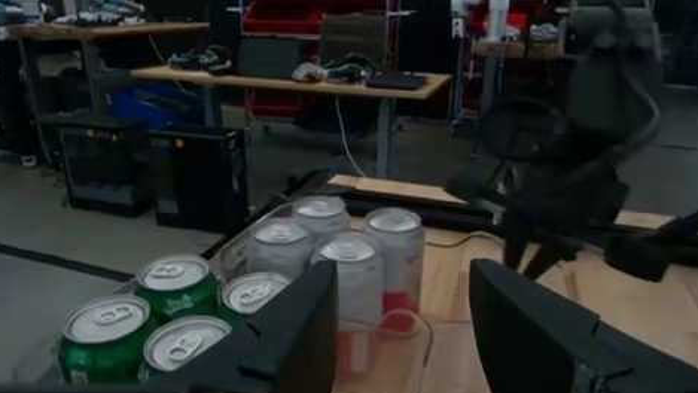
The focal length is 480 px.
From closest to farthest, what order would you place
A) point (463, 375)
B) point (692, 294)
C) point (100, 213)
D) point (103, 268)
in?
point (463, 375) → point (692, 294) → point (103, 268) → point (100, 213)

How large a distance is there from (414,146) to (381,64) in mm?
877

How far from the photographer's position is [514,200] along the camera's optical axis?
39.8cm

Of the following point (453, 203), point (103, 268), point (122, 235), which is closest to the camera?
point (453, 203)

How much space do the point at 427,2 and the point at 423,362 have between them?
3.524 metres

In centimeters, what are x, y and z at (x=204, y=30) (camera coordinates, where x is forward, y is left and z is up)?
(375.4, 112.2, 128.9)

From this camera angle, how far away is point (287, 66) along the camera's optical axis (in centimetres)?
292.1

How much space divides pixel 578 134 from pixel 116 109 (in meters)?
3.669

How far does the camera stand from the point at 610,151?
0.338 metres

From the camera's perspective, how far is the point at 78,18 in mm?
3552

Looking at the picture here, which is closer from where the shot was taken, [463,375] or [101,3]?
[463,375]

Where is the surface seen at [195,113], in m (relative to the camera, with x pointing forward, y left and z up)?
(3.505, 1.111, 0.598)

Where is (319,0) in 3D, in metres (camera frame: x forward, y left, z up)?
(3.743, 0.232, 1.518)

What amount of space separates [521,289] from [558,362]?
2.2 cm

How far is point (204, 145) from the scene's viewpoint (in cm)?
262.6

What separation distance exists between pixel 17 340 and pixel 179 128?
1343 millimetres

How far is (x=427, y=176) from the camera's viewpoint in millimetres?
3215

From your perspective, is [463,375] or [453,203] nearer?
[463,375]

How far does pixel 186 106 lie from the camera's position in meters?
3.455

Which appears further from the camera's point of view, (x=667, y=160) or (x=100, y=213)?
(x=667, y=160)

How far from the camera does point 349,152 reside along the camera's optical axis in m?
3.387

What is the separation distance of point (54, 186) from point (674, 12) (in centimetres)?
566.3

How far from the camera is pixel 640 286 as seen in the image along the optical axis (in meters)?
0.600
